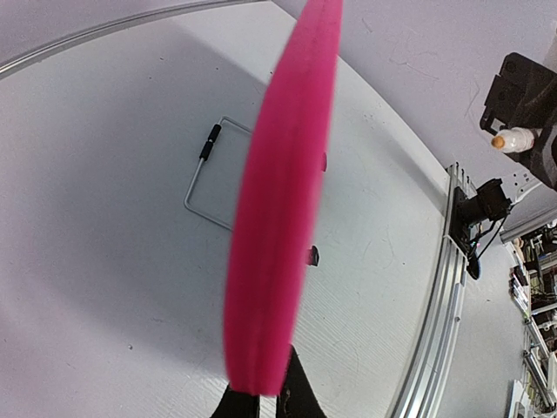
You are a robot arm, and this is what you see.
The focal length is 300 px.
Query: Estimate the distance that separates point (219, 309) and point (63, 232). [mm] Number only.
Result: 180
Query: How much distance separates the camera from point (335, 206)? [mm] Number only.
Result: 439
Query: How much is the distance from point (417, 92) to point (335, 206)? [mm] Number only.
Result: 481
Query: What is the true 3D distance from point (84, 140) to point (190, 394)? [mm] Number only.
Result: 296
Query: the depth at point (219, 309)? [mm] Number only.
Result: 291
